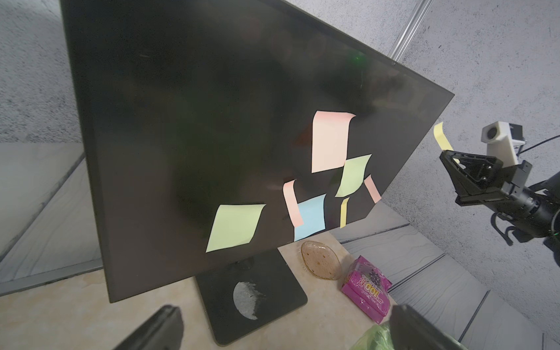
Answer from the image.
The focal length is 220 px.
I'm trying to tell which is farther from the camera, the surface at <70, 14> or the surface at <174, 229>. surface at <174, 229>
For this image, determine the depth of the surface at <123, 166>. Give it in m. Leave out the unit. 0.190
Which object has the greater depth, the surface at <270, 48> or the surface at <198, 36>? surface at <270, 48>
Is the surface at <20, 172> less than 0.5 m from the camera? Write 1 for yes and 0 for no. 1
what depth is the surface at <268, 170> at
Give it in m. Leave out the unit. 0.296
